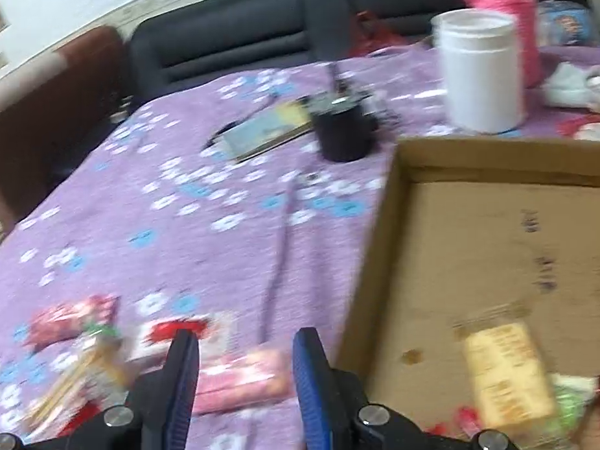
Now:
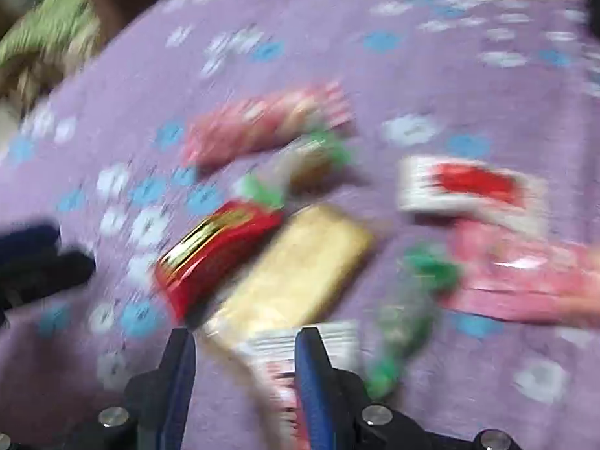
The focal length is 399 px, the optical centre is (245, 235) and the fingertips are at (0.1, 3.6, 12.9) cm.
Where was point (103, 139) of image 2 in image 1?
out of view
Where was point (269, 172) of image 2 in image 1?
[70, 353]
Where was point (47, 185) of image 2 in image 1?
out of view
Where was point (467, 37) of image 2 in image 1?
[207, 212]
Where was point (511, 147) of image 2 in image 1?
[215, 294]
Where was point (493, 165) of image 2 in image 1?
[195, 314]
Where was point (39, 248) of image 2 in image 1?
out of view
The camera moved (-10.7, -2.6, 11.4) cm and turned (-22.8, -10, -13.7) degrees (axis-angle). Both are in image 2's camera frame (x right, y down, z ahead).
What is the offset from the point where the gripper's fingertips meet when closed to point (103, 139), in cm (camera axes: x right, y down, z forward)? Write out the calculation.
Match in image 1: out of view, so can't triangulate
Depth ≈ 27.9 cm
Right of the camera ≈ -10.6 cm
Down from the camera ≈ -7.1 cm
Offset = (right, down, depth) − fingertips = (-10.6, -7.1, 27.9) − (0.1, 3.6, 12.9) = (-10.7, -10.7, 15.0) cm
Is that point where the fingertips would close? no
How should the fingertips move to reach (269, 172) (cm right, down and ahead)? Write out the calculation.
Match in image 1: (70, 353)
Lens distortion: too large to triangulate
Depth ≈ 19.5 cm
Right of the camera = (x − centre x) × depth ÷ focal length = (269 − 245) × 19.5 ÷ 399 = 1.2 cm
Down from the camera = (y − centre y) × depth ÷ focal length = (172 − 235) × 19.5 ÷ 399 = -3.1 cm
Offset = (right, down, depth) − fingertips = (1.2, -3.1, 19.5) − (0.1, 3.6, 12.9) = (1.1, -6.7, 6.6) cm
Is that point where the fingertips would close? no
